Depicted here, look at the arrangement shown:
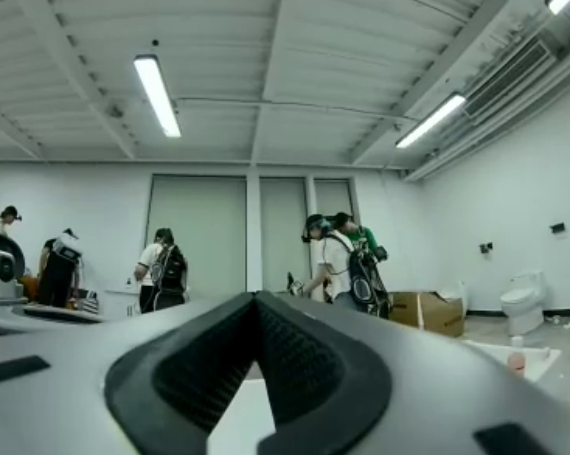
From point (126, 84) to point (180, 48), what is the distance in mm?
858

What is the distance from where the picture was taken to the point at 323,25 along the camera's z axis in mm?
1538

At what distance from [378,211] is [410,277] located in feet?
4.297

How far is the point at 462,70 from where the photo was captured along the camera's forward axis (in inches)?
79.67

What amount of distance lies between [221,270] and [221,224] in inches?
29.21

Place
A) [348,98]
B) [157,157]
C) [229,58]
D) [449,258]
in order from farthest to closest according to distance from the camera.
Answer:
1. [449,258]
2. [157,157]
3. [348,98]
4. [229,58]

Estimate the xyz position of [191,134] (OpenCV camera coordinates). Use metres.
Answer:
(-1.348, -1.327, 3.030)

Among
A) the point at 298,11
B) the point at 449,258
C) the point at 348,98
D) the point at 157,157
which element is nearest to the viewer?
the point at 298,11

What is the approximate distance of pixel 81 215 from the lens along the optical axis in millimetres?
3087

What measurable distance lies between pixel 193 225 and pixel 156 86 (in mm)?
2366

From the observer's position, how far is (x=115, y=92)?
196.2cm

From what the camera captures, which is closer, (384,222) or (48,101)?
(48,101)

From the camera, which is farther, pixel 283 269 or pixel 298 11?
pixel 283 269

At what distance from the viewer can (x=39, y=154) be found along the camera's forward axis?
273.1 centimetres

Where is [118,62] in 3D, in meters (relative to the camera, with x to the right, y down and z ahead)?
(-1.618, -1.557, 1.574)

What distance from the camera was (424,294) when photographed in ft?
8.899

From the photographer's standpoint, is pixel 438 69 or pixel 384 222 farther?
pixel 384 222

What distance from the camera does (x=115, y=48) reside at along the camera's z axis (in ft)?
4.621

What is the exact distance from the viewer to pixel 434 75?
1.989 meters

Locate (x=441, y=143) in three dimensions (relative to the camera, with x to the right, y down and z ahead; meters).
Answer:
(2.862, -1.375, 3.684)

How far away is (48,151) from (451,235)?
735.4 cm

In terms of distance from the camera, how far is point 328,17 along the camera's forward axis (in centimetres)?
146.1

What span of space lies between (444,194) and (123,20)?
16.936 ft
